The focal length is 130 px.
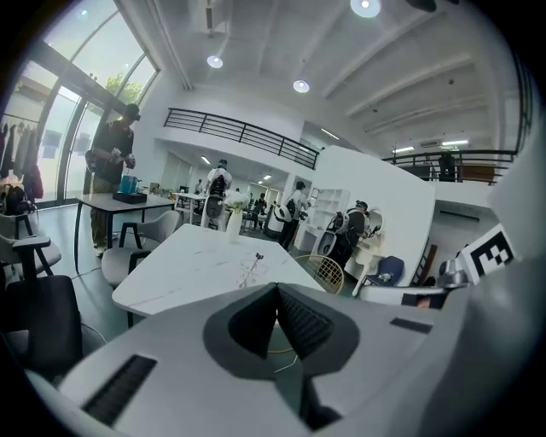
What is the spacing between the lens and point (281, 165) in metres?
4.302

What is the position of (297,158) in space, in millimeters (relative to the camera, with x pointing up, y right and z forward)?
(2221, 865, 4381)

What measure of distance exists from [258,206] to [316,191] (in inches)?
72.75

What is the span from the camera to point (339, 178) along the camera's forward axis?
3193 mm

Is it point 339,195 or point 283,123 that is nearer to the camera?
point 339,195

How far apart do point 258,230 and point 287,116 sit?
4428mm

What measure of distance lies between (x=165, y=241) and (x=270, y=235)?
3592 mm

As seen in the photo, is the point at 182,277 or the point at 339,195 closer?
the point at 182,277

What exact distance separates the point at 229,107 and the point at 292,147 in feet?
8.915

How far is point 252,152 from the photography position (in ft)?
13.243

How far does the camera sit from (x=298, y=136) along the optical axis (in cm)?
433.6

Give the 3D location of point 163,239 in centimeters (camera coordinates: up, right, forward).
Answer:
(-15.2, -83.4, 79.7)

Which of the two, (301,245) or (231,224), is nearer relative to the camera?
(231,224)

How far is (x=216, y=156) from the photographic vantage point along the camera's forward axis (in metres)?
4.458

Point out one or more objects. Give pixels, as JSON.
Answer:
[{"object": "cup", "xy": [248, 274]}]

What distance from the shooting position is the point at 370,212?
89.46 inches

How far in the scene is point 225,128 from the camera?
3.729m

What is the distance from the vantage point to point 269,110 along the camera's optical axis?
3.931 metres
